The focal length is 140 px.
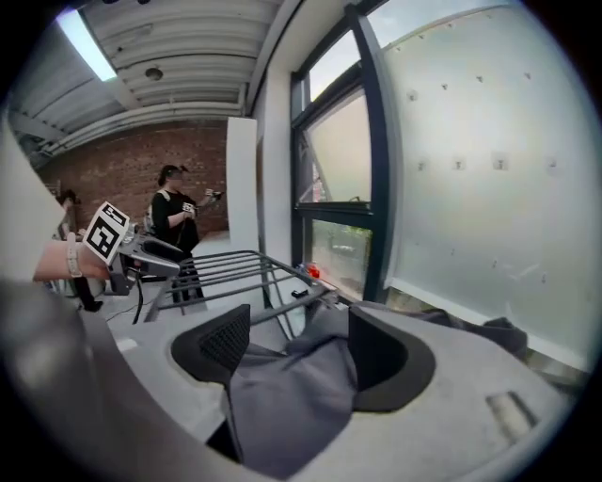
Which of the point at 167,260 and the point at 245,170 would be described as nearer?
the point at 167,260

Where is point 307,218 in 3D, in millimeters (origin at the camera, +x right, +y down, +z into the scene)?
(105, -201, 1357)

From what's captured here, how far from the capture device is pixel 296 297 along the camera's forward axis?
1056 mm

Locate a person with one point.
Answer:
[174, 211]

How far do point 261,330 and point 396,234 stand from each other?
132.2 cm

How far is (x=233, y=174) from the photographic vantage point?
109.1 centimetres

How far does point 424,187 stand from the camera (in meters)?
0.417

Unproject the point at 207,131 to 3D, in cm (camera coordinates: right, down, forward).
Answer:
(-136.8, -167.4, 166.7)

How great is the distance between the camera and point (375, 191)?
52.6 centimetres

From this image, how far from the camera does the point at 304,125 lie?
106.3 cm

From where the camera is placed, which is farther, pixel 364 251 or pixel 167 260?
pixel 364 251

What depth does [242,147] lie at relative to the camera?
1.060 metres

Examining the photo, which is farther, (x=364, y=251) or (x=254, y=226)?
(x=254, y=226)

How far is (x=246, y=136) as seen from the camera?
104.9 centimetres

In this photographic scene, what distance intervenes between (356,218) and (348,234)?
0.205 metres

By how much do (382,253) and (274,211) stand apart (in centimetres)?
100.9

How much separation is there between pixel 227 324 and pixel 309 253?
1370 millimetres

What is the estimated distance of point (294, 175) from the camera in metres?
1.256
